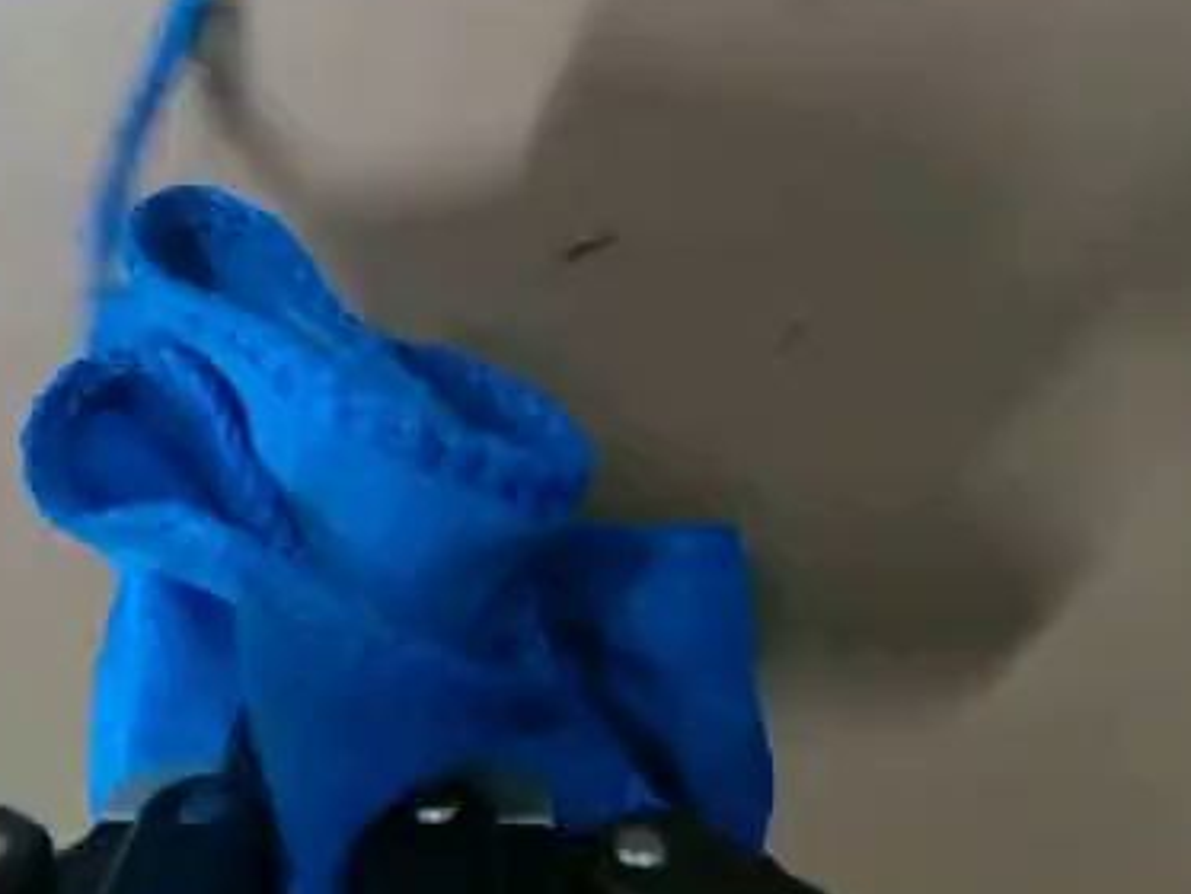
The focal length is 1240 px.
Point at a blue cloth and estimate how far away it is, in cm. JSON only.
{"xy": [333, 509], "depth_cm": 13.1}
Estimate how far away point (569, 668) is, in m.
0.160
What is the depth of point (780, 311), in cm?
20.1
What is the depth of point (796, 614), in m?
0.235
